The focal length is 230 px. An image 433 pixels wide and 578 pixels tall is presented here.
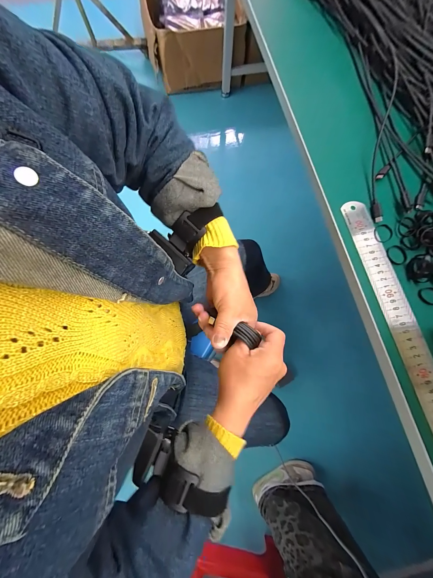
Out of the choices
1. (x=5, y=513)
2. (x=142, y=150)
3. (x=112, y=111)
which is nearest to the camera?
(x=5, y=513)

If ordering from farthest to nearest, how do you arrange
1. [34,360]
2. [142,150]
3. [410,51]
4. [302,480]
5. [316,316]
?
1. [316,316]
2. [302,480]
3. [410,51]
4. [142,150]
5. [34,360]

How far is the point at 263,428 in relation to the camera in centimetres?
46.8

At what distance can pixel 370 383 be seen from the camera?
0.848 metres

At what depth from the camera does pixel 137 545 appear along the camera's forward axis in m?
0.187

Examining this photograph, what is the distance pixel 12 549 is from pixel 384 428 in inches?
40.00

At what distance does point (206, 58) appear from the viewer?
49.39 inches

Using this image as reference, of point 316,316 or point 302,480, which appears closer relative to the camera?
point 302,480

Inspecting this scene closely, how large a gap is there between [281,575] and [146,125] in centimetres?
119.0

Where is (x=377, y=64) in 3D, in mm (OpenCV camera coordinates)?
(285, -397, 398)

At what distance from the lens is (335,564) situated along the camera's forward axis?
0.496 meters

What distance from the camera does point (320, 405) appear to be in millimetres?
903

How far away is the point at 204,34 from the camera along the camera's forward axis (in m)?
1.173

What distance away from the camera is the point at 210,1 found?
1.391 meters

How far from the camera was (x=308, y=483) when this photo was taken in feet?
2.552

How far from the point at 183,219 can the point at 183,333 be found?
154mm

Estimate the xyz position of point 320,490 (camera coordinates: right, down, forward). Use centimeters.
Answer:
(34.8, 67.0, 75.1)

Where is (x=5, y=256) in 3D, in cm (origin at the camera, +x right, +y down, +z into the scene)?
(-9.2, -1.4, 9.9)

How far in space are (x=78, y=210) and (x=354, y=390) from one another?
3.482ft

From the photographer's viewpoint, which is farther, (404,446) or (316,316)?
(316,316)

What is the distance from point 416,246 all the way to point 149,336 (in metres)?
0.365

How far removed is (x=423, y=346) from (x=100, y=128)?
1.342 ft

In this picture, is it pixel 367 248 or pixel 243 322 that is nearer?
pixel 243 322
